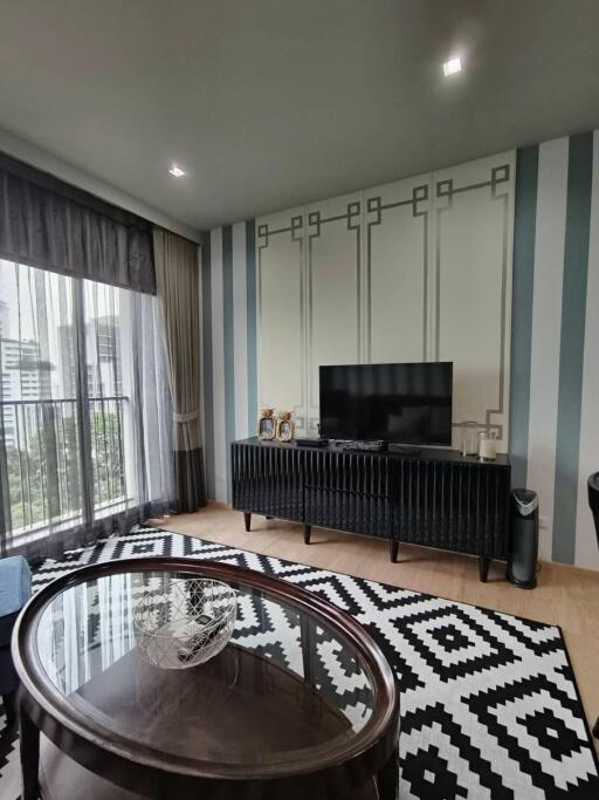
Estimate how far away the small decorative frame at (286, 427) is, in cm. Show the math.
Edges: (285, 411), (285, 442)
Actual span ≈ 25.9 cm
Span in pixels = 442 - 411 = 31 px
Focal length ≈ 360 px
Distance = focal length · actual span / span in pixels = 360 · 25.9 / 31 = 300.8 cm
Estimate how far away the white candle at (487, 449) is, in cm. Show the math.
Edges: (487, 437), (487, 460)
Actual span ≈ 15.0 cm
Span in pixels = 460 - 437 = 23 px
Distance = focal length · actual span / span in pixels = 360 · 15.0 / 23 = 234.8 cm
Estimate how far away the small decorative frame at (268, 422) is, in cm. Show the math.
Edges: (268, 408), (266, 441)
Actual span ≈ 28.3 cm
Span in pixels = √((268 - 266)² + (441 - 408)²) = 33 px
Distance = focal length · actual span / span in pixels = 360 · 28.3 / 33 = 308.7 cm
